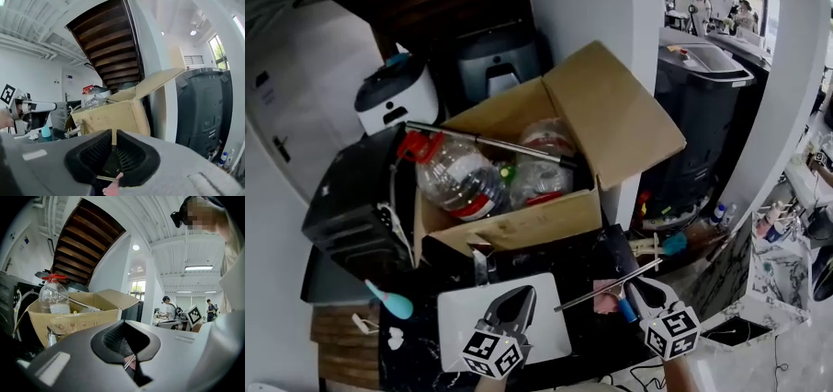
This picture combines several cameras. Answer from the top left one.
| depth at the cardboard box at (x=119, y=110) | 0.36 m |
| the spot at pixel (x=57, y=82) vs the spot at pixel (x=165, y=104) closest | the spot at pixel (x=165, y=104) |
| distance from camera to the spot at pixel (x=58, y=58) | 1.81 m |
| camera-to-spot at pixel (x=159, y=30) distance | 0.48 m |
